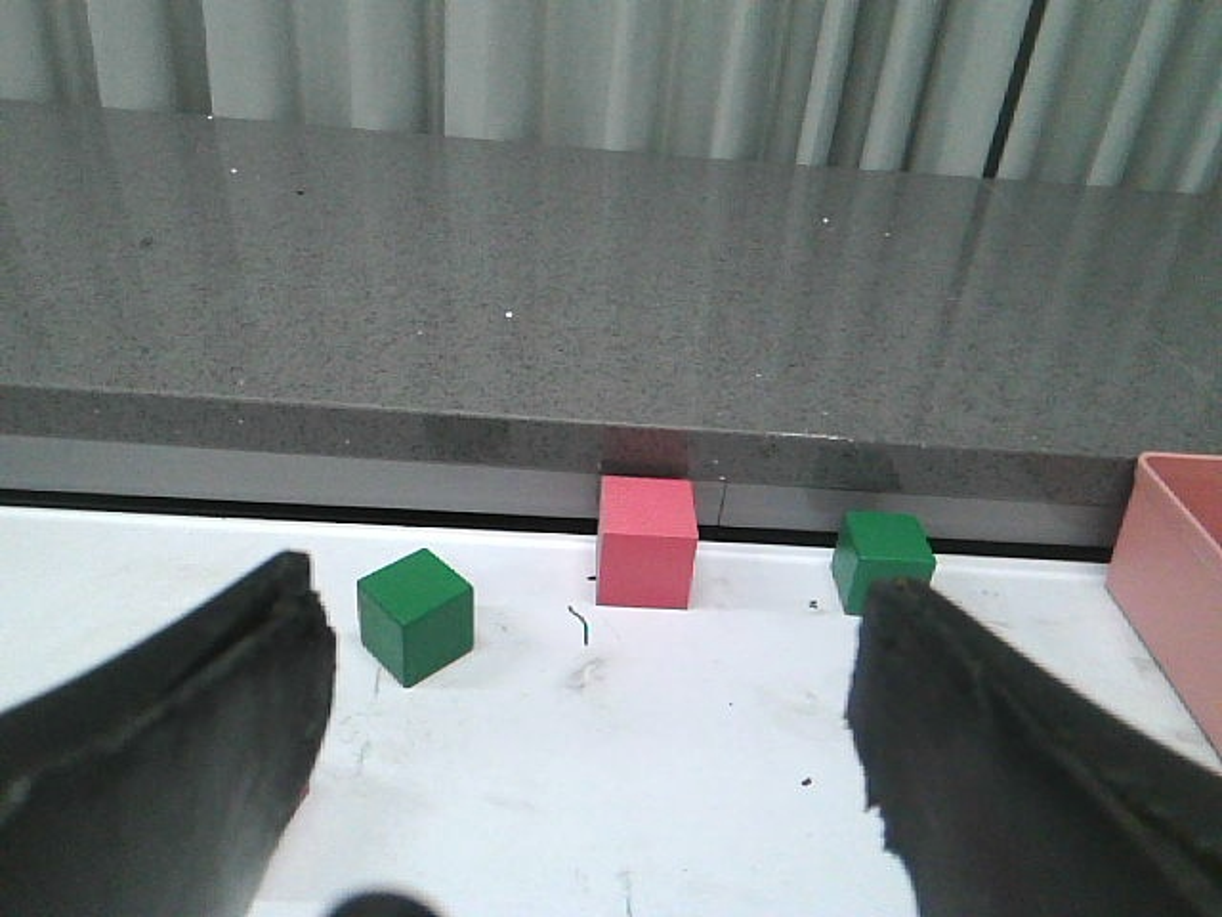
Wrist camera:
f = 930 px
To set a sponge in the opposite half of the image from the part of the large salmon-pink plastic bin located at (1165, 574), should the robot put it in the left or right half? Left
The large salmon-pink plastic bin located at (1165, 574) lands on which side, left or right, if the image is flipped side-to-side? Left
